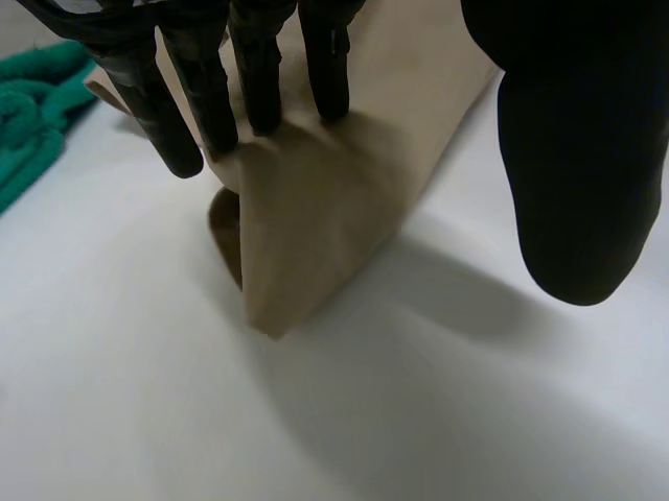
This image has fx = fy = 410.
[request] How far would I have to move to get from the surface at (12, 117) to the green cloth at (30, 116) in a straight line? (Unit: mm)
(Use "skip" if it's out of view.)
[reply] 12
